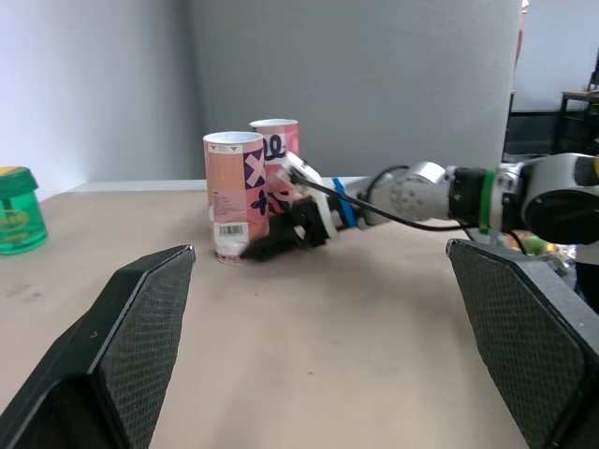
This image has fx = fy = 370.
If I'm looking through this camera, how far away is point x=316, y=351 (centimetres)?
Around 29.9 cm.
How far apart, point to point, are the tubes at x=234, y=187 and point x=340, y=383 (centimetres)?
Around 24.3 cm.
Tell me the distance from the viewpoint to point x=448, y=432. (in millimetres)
Around 225 mm.
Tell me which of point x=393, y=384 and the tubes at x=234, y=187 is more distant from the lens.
The tubes at x=234, y=187.
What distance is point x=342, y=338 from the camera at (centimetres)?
Around 31.2 cm.
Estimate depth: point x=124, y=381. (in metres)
Around 0.062 m.
